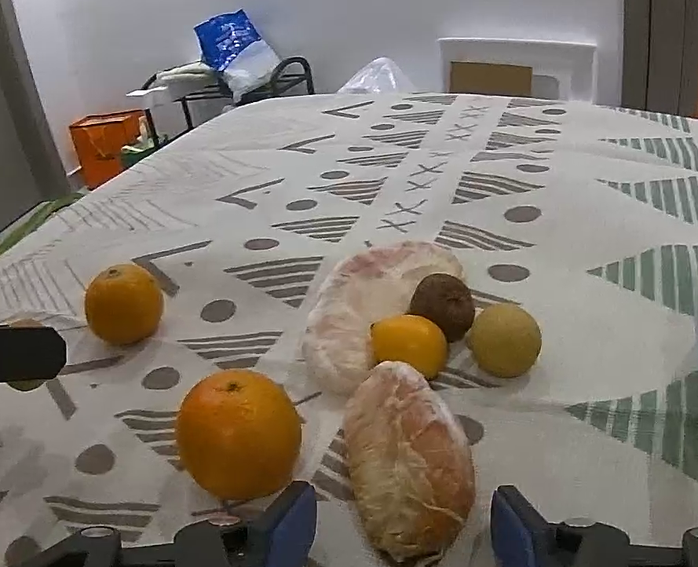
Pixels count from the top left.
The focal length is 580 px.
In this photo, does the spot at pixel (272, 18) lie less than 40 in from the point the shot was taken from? Nope.
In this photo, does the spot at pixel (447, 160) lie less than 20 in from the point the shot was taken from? Yep.
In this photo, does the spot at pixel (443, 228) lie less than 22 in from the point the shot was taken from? Yep.
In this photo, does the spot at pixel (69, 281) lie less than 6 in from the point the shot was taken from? Nope.
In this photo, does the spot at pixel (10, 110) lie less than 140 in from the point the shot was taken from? Yep.
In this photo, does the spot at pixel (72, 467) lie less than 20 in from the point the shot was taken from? Yep.
